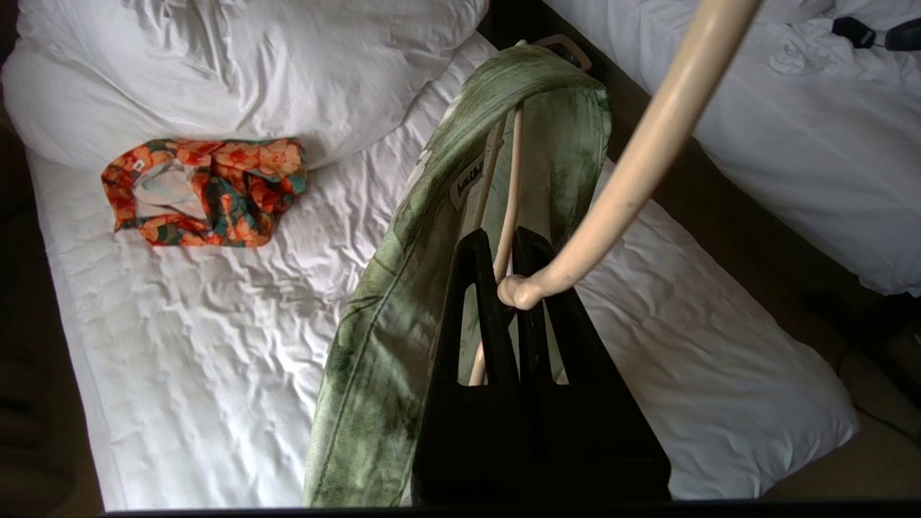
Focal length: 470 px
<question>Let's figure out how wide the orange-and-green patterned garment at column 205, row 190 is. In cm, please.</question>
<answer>23 centimeters.</answer>
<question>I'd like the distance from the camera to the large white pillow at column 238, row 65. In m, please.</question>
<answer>0.95 meters.</answer>
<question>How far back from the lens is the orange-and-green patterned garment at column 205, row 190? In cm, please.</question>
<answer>94 centimeters.</answer>
